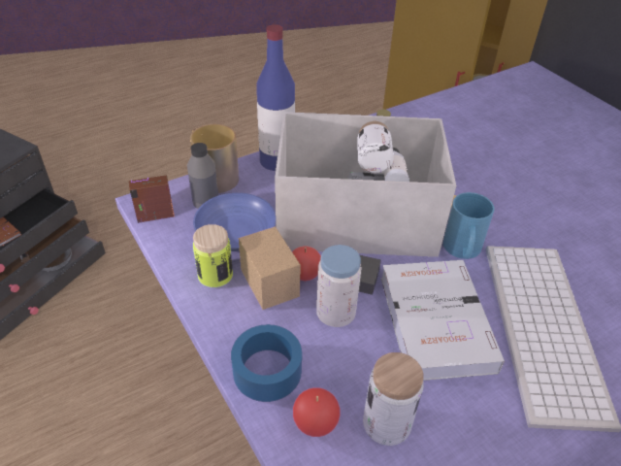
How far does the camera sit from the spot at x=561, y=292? Looks like 1010 millimetres.
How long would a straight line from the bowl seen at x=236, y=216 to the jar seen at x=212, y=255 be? Best guess: 199 millimetres.
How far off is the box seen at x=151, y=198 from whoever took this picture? Looks like 1102 millimetres.
